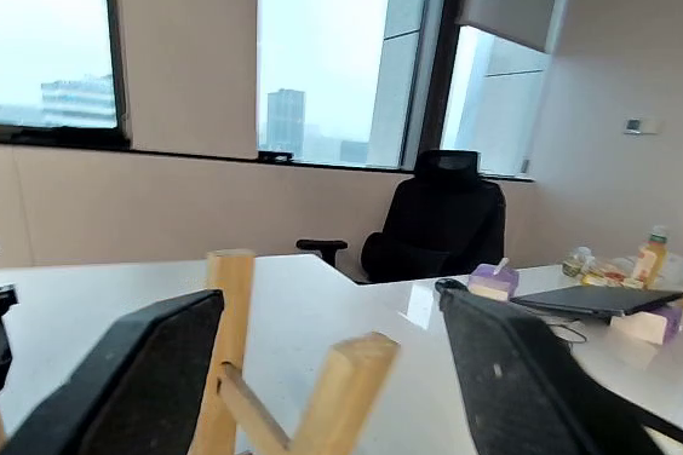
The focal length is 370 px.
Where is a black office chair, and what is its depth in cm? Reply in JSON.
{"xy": [438, 229], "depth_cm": 157.6}
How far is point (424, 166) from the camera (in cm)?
164.7
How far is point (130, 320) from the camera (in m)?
0.072
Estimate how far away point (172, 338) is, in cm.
7.4
